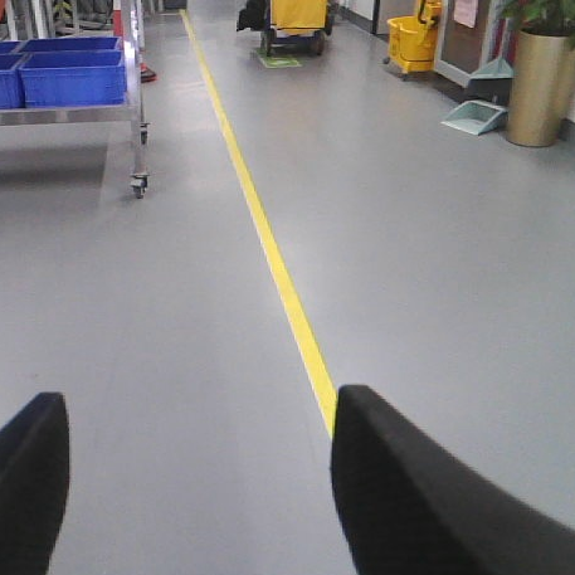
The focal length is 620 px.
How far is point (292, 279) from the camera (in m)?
2.151
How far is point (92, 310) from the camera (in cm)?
202.7
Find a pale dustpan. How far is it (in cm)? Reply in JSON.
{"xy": [474, 117], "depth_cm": 358.1}
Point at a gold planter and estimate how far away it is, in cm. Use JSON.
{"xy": [541, 83], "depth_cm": 306.6}
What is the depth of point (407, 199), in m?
2.694
